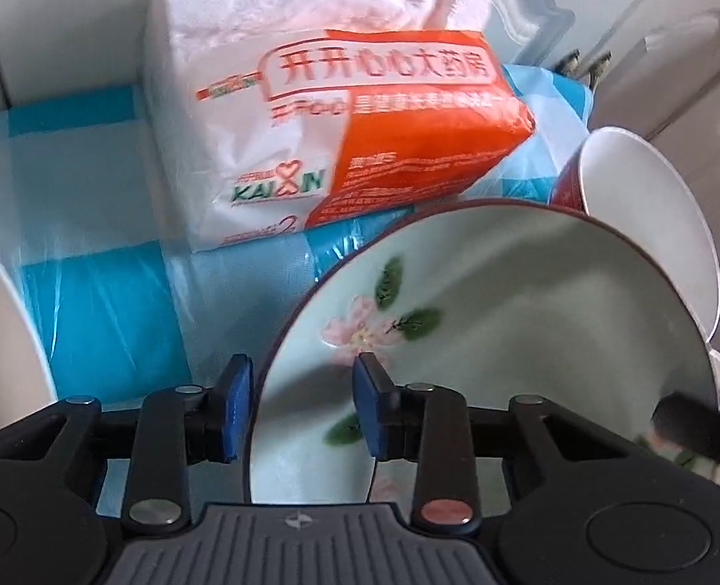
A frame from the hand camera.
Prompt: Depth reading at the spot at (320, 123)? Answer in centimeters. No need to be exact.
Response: 14

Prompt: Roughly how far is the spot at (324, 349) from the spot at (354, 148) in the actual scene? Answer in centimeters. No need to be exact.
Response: 6

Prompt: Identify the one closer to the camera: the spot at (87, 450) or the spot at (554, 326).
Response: spot at (87, 450)

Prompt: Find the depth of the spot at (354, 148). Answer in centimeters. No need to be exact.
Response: 16

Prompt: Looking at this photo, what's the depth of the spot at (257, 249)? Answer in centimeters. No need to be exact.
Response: 19

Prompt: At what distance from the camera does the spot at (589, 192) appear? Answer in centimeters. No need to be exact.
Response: 24

